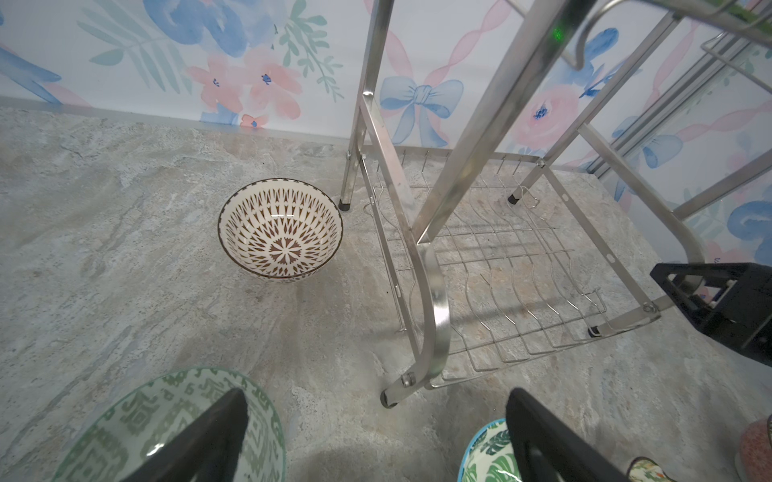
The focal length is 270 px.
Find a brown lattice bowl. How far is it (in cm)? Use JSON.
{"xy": [280, 225], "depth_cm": 30.9}
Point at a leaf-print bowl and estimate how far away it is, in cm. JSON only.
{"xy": [159, 409], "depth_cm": 18.9}
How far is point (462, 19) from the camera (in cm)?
37.8
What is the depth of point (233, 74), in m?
0.373
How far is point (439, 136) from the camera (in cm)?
52.0
